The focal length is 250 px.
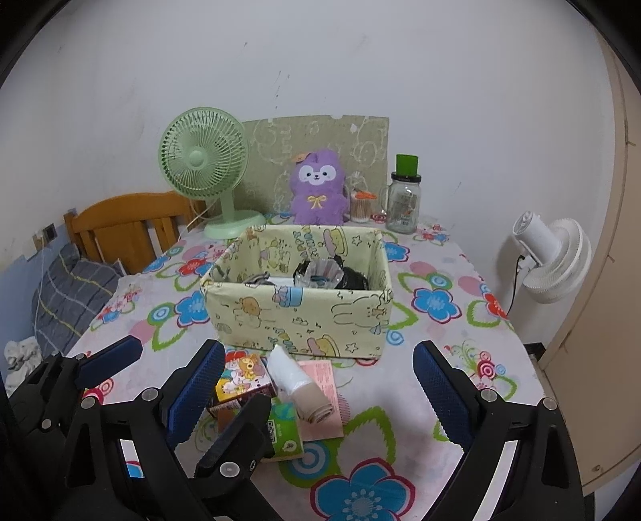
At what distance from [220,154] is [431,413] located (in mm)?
551

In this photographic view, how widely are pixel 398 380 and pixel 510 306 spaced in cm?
66.5

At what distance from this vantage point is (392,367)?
25.6 cm

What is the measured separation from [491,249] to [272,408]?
834 mm

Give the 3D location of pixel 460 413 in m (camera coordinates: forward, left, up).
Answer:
(0.064, -0.048, -0.047)

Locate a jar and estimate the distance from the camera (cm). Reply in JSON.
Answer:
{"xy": [405, 200], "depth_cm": 52.3}

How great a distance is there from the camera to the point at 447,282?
0.390 metres

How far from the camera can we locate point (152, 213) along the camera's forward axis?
716 millimetres

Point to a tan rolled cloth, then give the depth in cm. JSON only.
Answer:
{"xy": [316, 405], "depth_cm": 19.8}

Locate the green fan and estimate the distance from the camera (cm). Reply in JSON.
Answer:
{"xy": [202, 156], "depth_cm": 42.4}

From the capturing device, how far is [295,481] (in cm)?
15.4

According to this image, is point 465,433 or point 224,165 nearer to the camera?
point 465,433

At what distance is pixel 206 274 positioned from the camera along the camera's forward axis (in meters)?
0.250

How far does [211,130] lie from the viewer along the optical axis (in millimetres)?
406

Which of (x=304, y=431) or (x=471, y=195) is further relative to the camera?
(x=471, y=195)

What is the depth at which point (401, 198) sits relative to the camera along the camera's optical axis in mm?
524

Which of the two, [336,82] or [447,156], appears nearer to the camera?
[336,82]

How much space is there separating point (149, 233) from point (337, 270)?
890mm

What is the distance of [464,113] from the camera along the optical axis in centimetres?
49.3

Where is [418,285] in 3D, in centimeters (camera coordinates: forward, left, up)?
(38.8, -16.7, -1.8)
